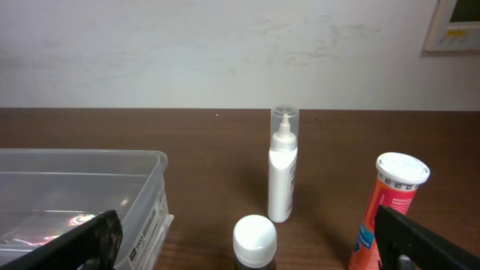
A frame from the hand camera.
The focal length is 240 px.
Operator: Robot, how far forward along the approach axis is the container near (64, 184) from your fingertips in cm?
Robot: approx. 18.7 centimeters
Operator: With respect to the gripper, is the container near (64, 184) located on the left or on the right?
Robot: left
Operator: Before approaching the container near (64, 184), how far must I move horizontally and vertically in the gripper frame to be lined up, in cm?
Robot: 22.9 centimeters to the left, 12.1 centimeters down
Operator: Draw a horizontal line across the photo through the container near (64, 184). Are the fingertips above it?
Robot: no
